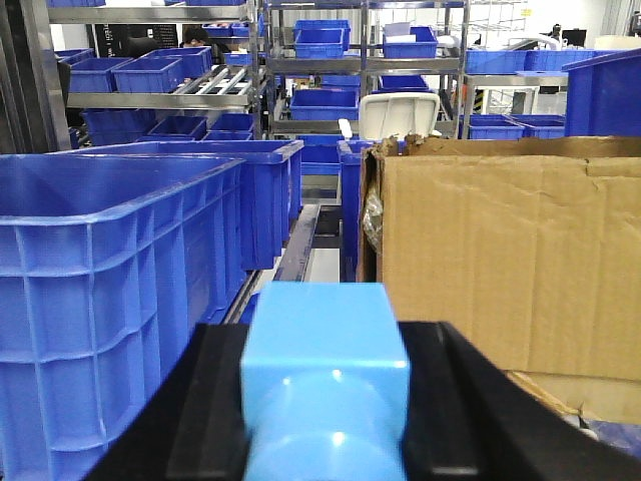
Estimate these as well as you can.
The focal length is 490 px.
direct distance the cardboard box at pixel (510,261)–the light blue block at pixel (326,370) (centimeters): 28.9
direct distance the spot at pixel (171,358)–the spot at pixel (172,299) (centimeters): 4.5
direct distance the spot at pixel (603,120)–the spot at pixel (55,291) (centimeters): 91.2
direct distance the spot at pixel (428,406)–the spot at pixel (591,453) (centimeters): 2.6
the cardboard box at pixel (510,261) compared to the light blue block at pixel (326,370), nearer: light blue block
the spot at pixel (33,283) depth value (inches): 10.0
